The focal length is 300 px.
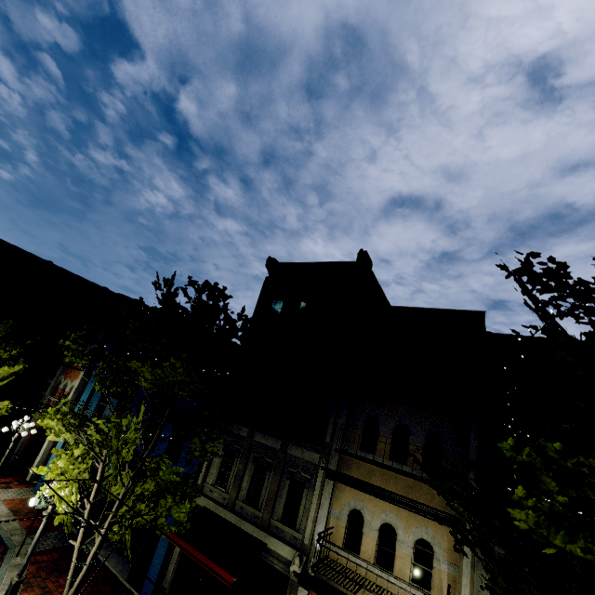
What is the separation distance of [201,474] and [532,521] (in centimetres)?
1159

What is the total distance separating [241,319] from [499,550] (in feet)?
36.5

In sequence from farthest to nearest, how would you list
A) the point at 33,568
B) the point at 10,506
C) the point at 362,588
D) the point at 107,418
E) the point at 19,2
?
the point at 19,2
the point at 10,506
the point at 33,568
the point at 107,418
the point at 362,588

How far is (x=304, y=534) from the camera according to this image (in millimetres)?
9484

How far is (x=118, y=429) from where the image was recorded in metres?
9.28

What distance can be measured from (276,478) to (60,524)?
11.7 m

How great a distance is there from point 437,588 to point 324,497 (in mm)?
3544

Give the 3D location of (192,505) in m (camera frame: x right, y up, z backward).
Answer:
(-3.32, -6.60, -9.45)

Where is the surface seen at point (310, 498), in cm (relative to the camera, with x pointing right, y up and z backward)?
(45, -665, -984)

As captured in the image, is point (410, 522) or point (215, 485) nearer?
point (410, 522)

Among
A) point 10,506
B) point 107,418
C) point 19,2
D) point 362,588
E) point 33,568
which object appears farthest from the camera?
point 19,2

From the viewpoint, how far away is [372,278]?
13570mm

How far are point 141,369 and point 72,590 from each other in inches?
257

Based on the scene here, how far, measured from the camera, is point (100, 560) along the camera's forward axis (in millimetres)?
12352

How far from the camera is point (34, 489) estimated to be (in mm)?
16062

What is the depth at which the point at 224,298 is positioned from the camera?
10383 millimetres

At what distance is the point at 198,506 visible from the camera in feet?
37.4

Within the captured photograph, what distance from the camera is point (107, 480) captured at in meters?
10.7

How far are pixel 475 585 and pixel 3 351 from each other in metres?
23.9

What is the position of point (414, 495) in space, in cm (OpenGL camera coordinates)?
(345, -587, -880)

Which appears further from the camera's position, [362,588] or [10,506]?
[10,506]

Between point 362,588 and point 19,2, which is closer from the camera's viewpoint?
point 362,588

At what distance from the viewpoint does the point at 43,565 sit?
36.6 feet
